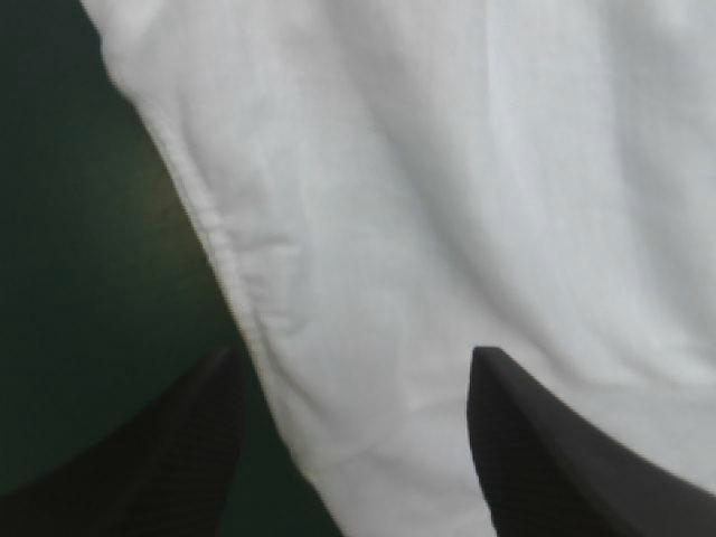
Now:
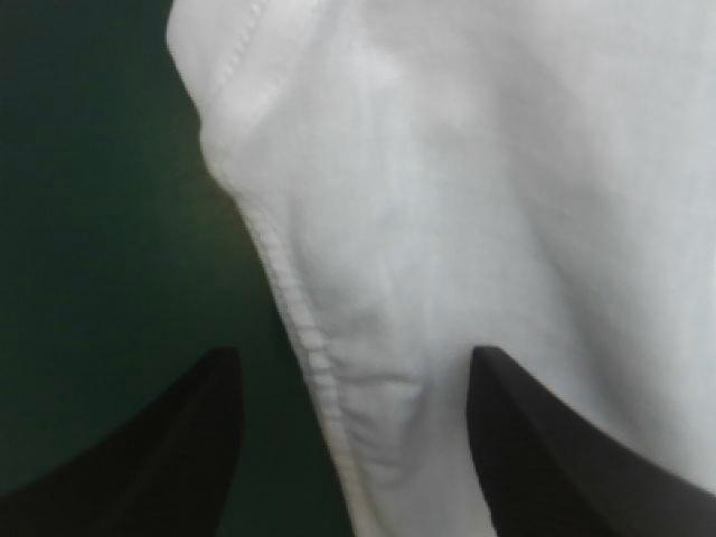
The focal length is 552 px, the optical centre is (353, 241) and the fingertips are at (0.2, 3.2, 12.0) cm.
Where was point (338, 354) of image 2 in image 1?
[231, 228]
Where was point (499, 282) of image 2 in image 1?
[353, 157]
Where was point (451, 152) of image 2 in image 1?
[302, 52]
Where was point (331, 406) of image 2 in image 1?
[232, 277]
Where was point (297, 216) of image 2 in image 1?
[185, 109]
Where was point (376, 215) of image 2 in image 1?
[248, 103]
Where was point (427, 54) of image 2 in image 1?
out of view
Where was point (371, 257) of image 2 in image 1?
[248, 138]
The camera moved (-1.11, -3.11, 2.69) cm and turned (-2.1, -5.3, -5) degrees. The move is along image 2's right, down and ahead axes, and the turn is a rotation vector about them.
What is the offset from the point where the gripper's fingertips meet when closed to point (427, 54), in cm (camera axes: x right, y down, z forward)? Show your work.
Match in image 1: out of view, so can't triangulate
Estimated depth: about 10.4 cm
Right of the camera = (x - centre x) * depth / focal length = (427 - 353) * 10.4 / 552 = 1.4 cm
Down from the camera = (y - centre y) * depth / focal length = (54 - 241) * 10.4 / 552 = -3.5 cm
Offset = (right, down, depth) - fingertips = (1.4, -3.5, 10.4) - (0.2, 3.2, 12.0) = (1.2, -6.7, -1.6) cm
If I closed now, would that point be between the fingertips? no
